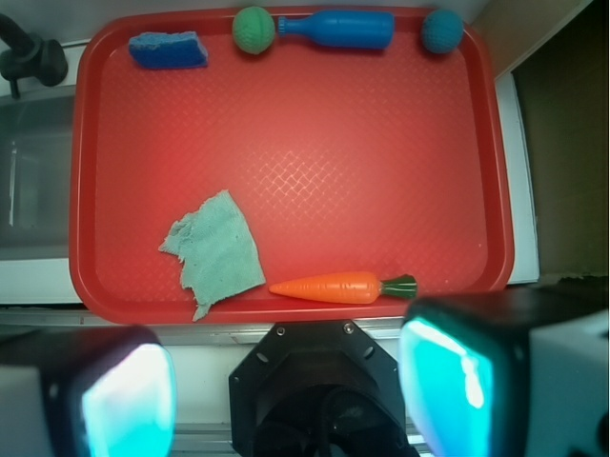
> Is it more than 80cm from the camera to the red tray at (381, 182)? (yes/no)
No
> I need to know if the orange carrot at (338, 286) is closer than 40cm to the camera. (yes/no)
Yes
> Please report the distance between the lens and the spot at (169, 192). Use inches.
11.7in
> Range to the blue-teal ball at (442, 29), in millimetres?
281mm
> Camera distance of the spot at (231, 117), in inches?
12.0in
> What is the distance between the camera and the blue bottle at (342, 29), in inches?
11.3in
